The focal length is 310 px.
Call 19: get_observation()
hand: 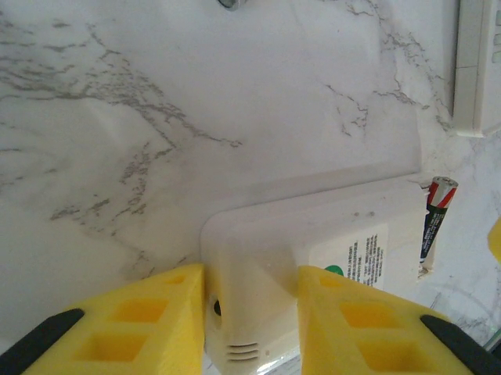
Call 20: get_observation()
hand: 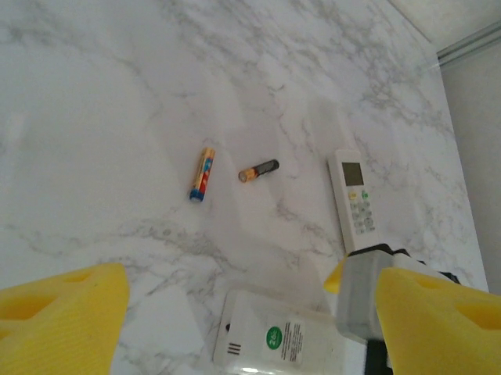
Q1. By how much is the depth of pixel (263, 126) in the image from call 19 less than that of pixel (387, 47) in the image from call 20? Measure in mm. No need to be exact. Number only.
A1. 439

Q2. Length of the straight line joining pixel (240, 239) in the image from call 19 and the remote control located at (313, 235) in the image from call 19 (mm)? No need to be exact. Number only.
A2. 24

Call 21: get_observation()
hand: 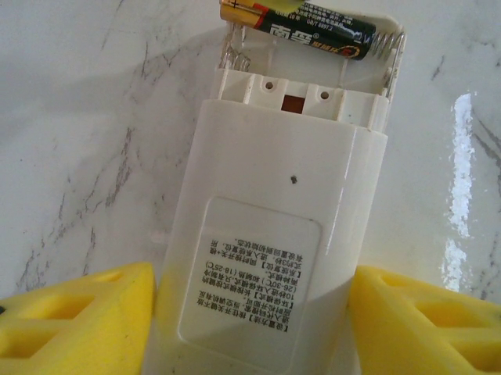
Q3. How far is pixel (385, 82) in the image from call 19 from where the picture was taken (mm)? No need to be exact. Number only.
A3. 128

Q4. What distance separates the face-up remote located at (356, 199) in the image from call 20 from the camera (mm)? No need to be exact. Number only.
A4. 334

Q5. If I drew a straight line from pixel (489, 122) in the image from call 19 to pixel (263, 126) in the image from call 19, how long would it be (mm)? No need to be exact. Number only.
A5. 135

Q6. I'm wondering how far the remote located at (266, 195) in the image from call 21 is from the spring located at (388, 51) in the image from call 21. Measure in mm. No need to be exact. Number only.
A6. 56

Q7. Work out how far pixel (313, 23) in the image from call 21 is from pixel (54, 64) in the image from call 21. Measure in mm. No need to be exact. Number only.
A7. 100

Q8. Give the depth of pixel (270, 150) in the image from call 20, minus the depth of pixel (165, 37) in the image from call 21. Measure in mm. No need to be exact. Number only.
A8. 180

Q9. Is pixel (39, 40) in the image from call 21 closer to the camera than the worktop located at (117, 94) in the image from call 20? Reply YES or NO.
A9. YES

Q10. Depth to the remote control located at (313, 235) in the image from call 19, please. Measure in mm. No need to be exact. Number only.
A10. 92

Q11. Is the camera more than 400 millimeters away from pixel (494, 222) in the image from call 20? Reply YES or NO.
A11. YES

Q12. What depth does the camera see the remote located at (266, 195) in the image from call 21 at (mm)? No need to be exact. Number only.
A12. 81

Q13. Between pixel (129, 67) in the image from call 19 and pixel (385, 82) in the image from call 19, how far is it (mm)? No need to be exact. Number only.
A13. 103

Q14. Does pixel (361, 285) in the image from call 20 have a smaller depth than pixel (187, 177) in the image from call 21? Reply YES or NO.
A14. NO

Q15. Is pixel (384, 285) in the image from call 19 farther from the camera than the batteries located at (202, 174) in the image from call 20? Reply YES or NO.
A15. NO

